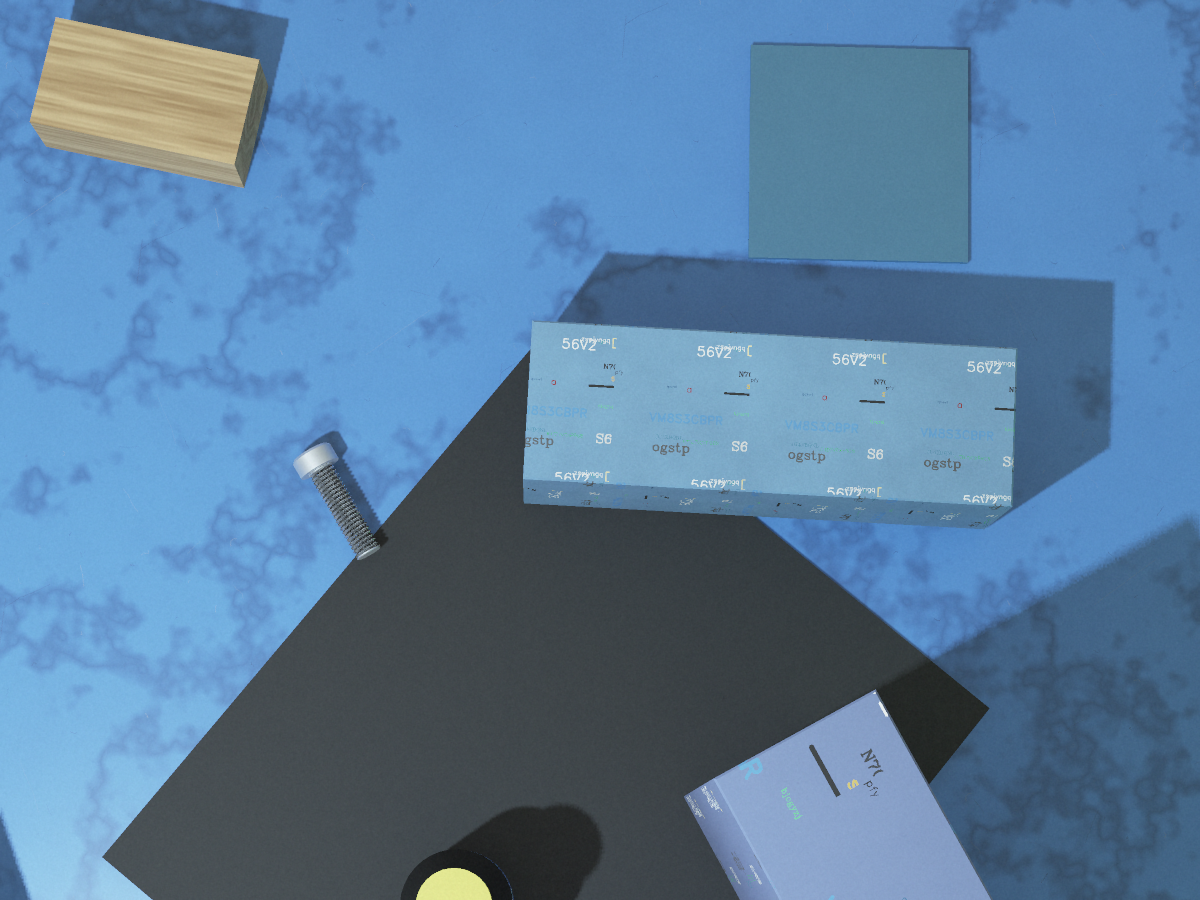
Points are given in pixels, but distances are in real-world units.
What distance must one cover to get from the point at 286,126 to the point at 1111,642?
0.432m

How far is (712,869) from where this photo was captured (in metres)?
1.199

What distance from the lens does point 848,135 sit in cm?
124.9

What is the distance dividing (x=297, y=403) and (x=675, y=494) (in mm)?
180

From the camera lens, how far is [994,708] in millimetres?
1214

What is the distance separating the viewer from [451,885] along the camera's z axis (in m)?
1.089

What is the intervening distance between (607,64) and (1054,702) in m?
0.347

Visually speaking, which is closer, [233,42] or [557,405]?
[557,405]

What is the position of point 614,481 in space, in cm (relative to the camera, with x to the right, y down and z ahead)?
(0.6, 1.3, 114.8)

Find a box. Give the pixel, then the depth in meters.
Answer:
(769, 425), 1.153 meters

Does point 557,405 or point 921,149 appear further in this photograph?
point 921,149

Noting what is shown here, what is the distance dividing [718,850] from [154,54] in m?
0.420

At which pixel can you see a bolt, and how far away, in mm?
[336, 497], 1205 mm

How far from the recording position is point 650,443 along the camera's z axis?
1151 millimetres

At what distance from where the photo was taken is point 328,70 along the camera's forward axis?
1.252 m

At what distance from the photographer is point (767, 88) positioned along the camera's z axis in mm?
1252

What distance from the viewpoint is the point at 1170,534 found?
122.8 cm

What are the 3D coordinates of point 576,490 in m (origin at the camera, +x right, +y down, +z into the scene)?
(-0.010, 0.017, 1.172)
